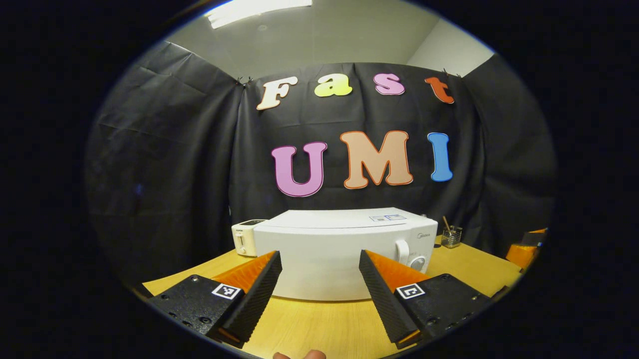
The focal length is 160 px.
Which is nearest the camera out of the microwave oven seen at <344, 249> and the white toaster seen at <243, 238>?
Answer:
The microwave oven, I think.
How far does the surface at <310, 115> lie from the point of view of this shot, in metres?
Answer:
0.80 m from the camera.
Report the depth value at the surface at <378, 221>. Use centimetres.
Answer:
34 cm.
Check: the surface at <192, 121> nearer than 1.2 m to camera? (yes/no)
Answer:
yes
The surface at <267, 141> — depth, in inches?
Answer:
The depth is 34 in.
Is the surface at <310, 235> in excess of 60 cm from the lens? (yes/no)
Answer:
no
